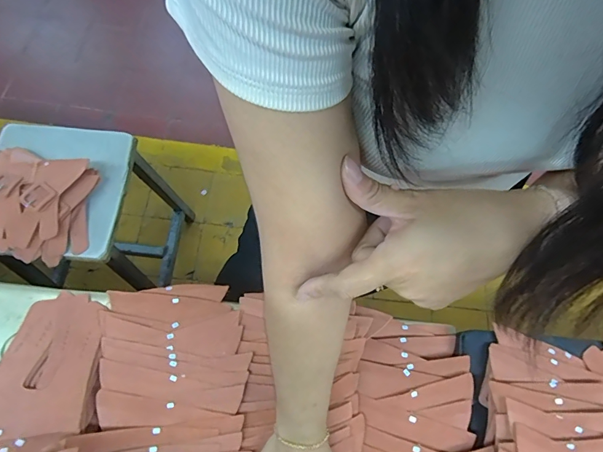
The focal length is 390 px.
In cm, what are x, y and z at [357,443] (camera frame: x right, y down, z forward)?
(6.4, 24.8, 44.6)

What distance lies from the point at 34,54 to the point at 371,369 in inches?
66.99

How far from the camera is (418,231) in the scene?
228 mm

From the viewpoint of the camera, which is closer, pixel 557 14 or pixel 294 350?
pixel 557 14

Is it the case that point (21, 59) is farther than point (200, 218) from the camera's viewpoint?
Yes

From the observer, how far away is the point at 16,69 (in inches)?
57.61

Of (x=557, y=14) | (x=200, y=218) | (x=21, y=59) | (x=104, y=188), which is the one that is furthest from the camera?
(x=21, y=59)

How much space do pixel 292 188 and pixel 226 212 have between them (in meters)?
1.15

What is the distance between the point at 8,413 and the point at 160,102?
48.63 inches

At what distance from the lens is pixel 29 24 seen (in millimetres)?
1525

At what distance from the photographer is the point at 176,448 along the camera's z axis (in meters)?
0.44

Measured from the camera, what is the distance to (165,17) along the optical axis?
5.207 ft

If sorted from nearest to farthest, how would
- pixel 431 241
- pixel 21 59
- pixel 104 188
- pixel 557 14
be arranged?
pixel 557 14, pixel 431 241, pixel 104 188, pixel 21 59

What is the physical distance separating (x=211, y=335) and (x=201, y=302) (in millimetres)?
48

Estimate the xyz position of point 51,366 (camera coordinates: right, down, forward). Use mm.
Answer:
(-296, 168, 468)

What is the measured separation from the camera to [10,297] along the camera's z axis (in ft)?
1.69

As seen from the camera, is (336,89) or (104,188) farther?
(104,188)

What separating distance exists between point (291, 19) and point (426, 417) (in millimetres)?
461

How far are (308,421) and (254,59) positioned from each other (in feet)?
1.08

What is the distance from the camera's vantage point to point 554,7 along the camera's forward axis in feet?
0.56

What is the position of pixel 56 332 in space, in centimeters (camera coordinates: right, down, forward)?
(-30.6, 13.3, 49.2)

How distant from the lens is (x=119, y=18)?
160.3 cm

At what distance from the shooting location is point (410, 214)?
235mm
